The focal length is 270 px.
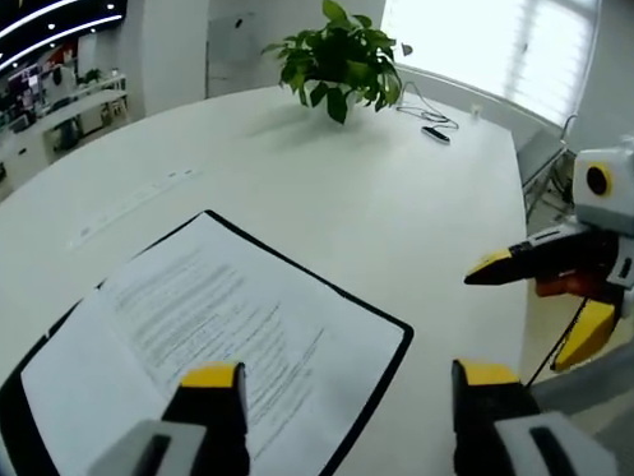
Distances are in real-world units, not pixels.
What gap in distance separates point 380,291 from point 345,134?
1.674ft

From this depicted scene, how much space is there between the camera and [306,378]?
19.9 centimetres

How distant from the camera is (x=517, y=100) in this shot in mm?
1489

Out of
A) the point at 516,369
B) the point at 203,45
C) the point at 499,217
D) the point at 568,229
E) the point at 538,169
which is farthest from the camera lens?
the point at 203,45

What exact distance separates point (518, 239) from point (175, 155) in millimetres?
727

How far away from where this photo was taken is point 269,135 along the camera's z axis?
625mm

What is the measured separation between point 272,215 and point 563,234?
35.4 cm

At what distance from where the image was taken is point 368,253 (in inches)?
13.21

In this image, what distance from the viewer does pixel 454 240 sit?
0.370 meters

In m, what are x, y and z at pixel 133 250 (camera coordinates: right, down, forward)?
(-0.251, 0.016, 0.303)

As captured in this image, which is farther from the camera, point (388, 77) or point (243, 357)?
point (388, 77)

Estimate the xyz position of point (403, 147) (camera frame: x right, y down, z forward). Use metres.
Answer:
(0.224, -0.241, 0.654)

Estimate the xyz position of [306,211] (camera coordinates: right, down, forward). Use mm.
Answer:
(-15, -39, 394)

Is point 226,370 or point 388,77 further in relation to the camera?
point 388,77

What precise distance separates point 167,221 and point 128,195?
0.143 metres

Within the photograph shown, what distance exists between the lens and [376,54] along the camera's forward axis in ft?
2.052

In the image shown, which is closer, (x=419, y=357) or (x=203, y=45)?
(x=419, y=357)

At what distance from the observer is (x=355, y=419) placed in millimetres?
172

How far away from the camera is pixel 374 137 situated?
27.03 inches

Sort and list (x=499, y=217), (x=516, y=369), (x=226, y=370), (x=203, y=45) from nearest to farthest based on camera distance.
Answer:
(x=226, y=370) → (x=516, y=369) → (x=499, y=217) → (x=203, y=45)

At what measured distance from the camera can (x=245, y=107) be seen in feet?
2.771

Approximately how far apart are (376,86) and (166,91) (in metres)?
2.433

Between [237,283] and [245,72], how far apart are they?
124.51 inches
